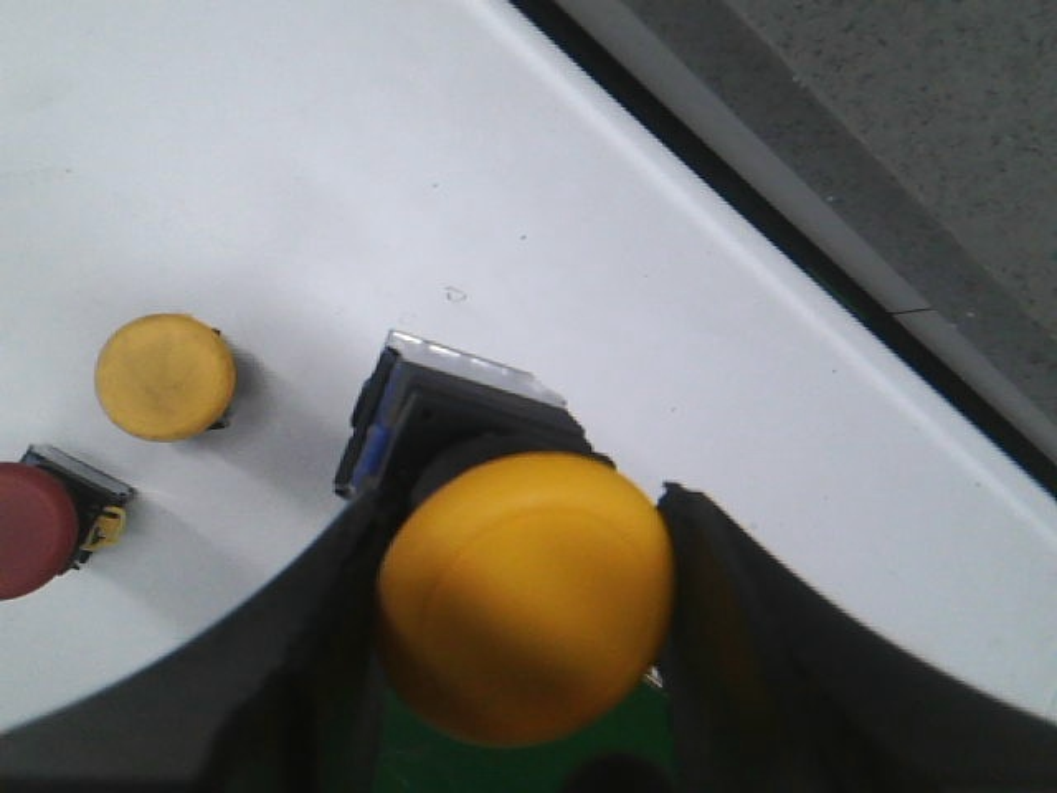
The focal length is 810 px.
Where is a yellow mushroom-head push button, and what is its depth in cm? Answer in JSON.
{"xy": [526, 582], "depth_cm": 10.0}
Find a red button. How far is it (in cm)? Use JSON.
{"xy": [38, 516], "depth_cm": 23.2}
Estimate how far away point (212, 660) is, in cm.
7.5
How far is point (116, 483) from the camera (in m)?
0.299
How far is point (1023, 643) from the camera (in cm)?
44.0
